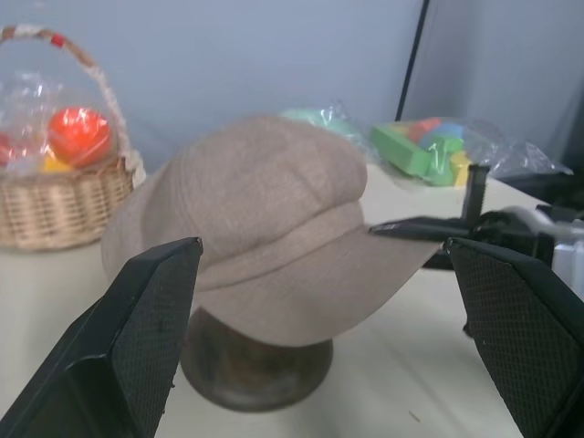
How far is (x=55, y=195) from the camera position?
0.44m

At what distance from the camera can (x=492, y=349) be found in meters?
0.08

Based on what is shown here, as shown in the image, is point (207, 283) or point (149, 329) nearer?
point (149, 329)

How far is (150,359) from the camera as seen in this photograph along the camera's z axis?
0.07 m

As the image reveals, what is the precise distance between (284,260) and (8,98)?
0.48 metres

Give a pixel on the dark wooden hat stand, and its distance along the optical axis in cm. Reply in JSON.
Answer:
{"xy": [256, 373], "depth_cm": 32.0}

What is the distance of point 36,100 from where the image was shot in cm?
45.6

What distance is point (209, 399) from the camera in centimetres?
31.0

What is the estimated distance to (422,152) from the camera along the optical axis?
70.1cm

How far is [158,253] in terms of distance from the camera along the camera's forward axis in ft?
0.27

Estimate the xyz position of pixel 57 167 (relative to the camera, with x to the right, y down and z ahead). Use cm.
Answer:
(-29.3, -6.7, 44.1)

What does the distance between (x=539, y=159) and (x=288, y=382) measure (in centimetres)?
73.2

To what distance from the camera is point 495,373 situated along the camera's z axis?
8.1 cm

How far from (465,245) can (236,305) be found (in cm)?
12.7

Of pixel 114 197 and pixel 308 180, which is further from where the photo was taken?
pixel 114 197

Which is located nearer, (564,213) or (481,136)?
(564,213)

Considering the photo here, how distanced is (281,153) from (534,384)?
0.522 ft

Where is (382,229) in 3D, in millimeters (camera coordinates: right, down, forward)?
(55, 5, 221)
